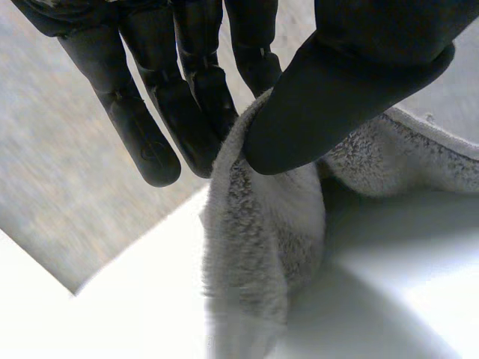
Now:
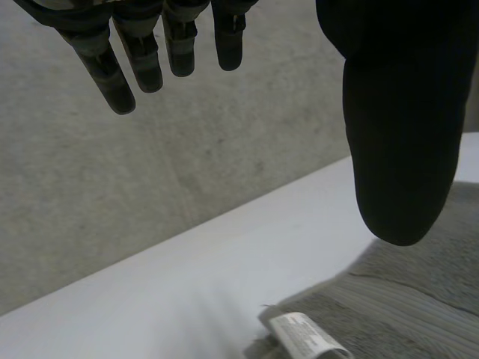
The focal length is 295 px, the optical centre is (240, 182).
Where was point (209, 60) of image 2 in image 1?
out of view
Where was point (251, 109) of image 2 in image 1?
out of view
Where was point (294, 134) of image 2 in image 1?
out of view
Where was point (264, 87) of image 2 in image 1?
out of view
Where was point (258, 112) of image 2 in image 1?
out of view
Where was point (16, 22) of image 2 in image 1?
out of view
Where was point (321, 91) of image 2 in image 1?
out of view
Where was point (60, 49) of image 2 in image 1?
out of view
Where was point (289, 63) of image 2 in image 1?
out of view
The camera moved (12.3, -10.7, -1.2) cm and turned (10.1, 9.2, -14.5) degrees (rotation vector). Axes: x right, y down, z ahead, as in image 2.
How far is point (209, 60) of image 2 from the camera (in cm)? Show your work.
Match in image 1: out of view, so can't triangulate
Depth by eye ~ 67.5 cm
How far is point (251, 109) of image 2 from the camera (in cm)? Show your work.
Match in image 1: out of view, so can't triangulate
Depth by eye ~ 72.5 cm
